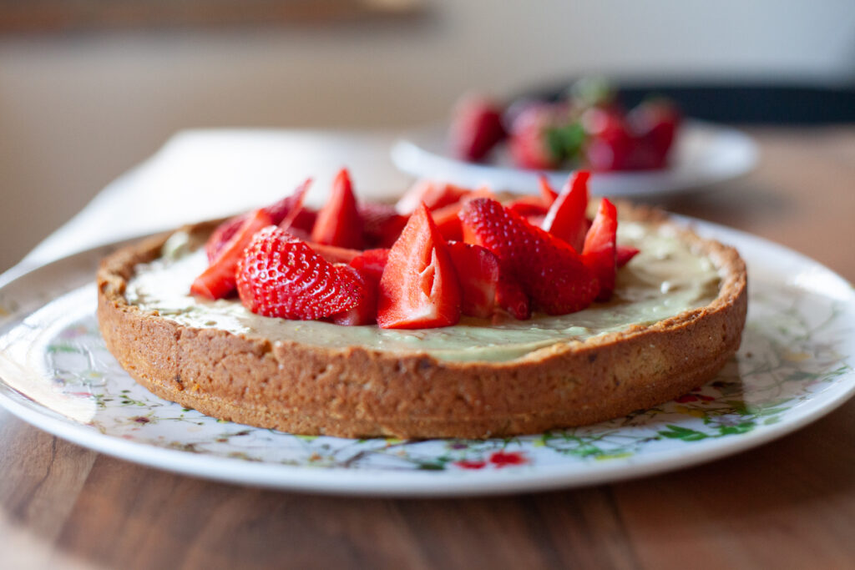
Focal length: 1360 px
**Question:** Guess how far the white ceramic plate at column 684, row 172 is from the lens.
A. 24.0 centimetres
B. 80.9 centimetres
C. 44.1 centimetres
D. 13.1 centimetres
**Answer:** B. 80.9 centimetres

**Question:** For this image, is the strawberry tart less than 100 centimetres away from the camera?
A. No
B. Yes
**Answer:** B. Yes

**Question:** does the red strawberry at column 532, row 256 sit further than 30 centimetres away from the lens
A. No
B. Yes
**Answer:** B. Yes

